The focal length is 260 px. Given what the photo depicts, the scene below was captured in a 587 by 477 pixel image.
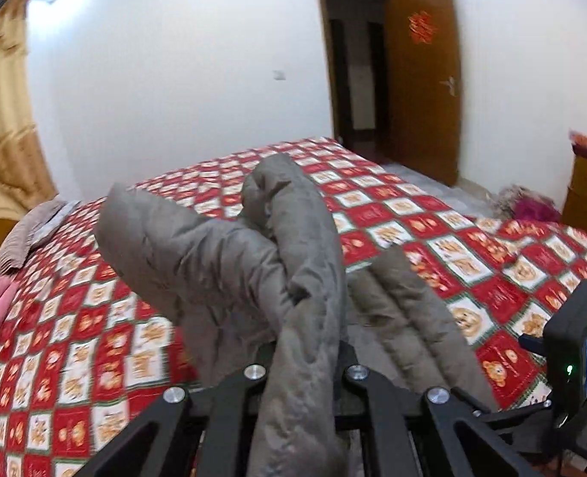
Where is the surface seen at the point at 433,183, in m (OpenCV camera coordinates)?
(1.276, -0.521, 2.131)

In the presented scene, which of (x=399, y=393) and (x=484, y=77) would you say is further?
(x=484, y=77)

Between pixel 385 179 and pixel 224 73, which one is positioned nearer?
pixel 385 179

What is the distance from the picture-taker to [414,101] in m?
2.050

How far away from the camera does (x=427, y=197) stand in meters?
0.627

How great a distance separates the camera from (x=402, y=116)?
2.312 m

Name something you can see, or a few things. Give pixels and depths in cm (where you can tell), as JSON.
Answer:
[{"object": "grey padded jacket", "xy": [295, 271]}, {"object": "red checked bedspread", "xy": [476, 262], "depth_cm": 39.1}]

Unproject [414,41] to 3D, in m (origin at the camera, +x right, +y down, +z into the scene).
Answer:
(1.054, -1.803, 1.685)

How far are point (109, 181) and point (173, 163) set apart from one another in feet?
2.049

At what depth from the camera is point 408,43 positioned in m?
1.761

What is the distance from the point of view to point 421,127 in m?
2.113

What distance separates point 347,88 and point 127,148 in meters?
3.122

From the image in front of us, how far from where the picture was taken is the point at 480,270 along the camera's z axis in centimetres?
37.4

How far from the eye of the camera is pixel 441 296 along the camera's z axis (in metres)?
0.345

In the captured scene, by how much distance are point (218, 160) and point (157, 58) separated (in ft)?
4.265

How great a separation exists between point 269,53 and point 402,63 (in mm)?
1273

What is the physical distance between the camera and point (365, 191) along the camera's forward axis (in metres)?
0.679

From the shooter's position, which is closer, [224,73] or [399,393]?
[399,393]
